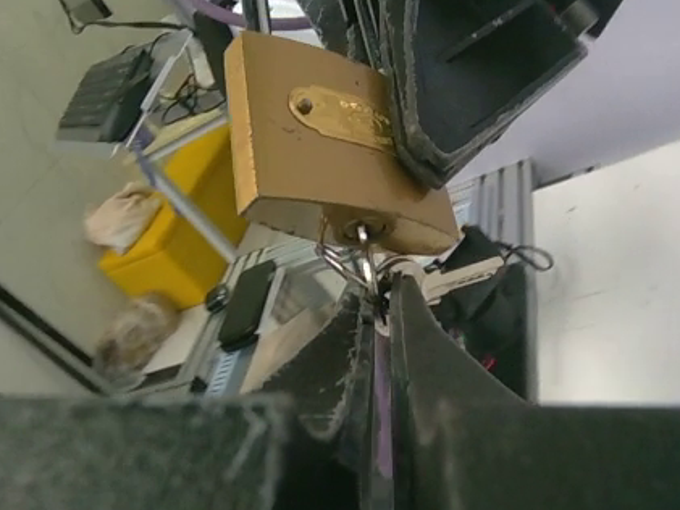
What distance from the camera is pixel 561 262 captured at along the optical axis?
2.299 ft

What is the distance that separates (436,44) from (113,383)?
280.1cm

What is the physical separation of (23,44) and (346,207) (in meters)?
3.10

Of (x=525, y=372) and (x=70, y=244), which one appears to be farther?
(x=70, y=244)

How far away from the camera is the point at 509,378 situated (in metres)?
0.62

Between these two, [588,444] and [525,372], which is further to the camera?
[525,372]

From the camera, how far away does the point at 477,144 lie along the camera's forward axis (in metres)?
0.15

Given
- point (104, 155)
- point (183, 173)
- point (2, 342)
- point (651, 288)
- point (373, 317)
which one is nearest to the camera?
point (373, 317)

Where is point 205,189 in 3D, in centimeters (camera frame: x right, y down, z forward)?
(-61.6, -30.7, 295.5)

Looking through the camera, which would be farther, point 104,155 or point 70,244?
point 70,244

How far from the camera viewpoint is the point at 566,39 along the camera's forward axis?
0.18m

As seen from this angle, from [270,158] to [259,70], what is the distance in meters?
0.02

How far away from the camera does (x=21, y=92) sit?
2717mm

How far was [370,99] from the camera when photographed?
15.2 centimetres

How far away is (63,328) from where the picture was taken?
8.805 ft

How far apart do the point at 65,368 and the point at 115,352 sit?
0.19 meters

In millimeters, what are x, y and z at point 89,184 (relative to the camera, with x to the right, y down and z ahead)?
(-1127, -322, 2912)

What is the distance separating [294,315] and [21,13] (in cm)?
233.7

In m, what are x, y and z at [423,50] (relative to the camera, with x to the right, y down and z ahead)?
(0.022, -0.055, 0.163)

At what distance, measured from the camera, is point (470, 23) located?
18.4 cm

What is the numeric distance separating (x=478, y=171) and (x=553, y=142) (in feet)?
0.38

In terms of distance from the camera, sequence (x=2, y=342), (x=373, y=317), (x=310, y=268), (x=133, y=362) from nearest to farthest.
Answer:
(x=373, y=317), (x=310, y=268), (x=2, y=342), (x=133, y=362)

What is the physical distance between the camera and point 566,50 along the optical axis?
0.18 m
